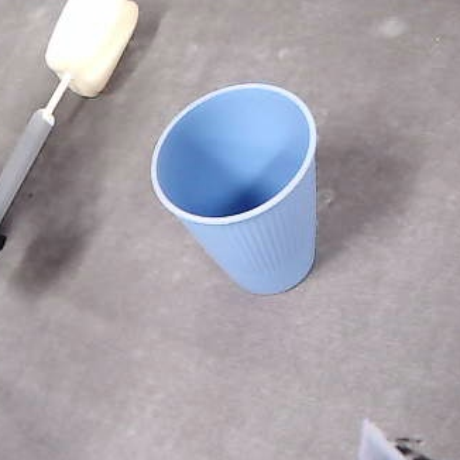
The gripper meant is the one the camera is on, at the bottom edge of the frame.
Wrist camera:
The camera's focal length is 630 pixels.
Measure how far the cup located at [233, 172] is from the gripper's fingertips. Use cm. Approximately 27 centimetres.
